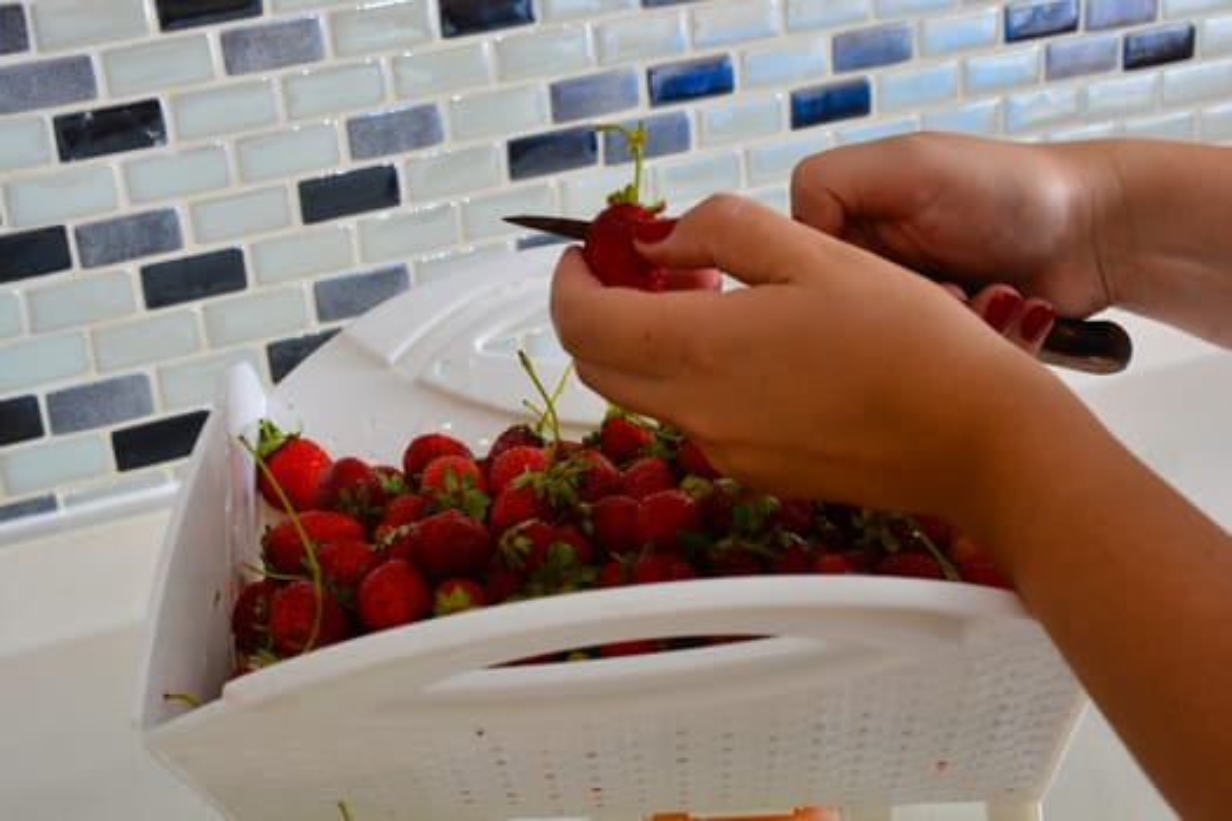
Of the knife and the strawberry at [620, 228], name the bigger one.

The knife.

Is the strawberry at [620, 228] nearer the camera than the dark navy tile at [109, 130], or is it the reverse?

The strawberry.

I'm curious how long the red strawberry at [315, 528] is. Roughly is fine. Say it as you would aloud.

Thirty-four millimetres.

Find the real distance, not the image one, between the strawberry at [620, 228] and the knife at [1059, 341]. Roughly is fine. Say it as you would aloud.

One hundred fifty-seven millimetres.

